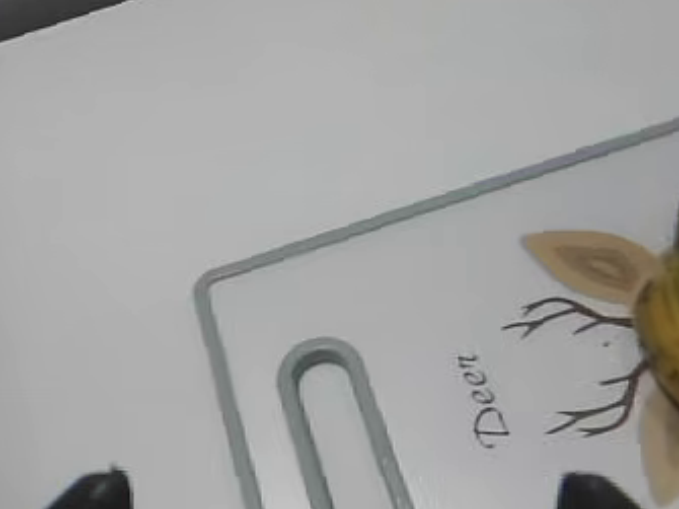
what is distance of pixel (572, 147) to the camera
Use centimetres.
51.5 cm
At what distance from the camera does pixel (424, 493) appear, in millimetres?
419 mm
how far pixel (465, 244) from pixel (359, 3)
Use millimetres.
189 mm
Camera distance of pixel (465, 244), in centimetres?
48.6 cm
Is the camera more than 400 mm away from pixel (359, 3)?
Yes
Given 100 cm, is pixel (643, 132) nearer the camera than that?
Yes
